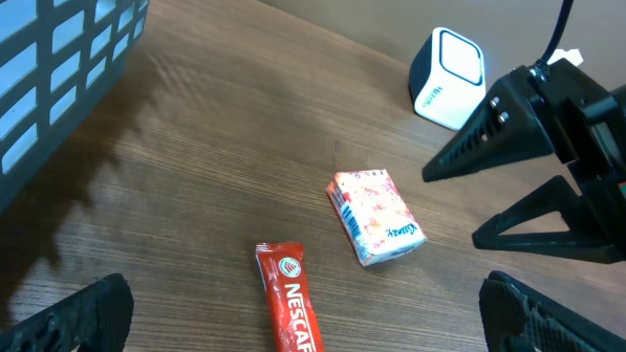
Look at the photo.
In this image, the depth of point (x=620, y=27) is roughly 557 millimetres.
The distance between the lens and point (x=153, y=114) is 274 millimetres.
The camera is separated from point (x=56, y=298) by 167 millimetres.
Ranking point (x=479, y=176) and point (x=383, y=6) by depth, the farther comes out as point (x=383, y=6).
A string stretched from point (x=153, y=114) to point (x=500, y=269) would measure 343 millimetres.
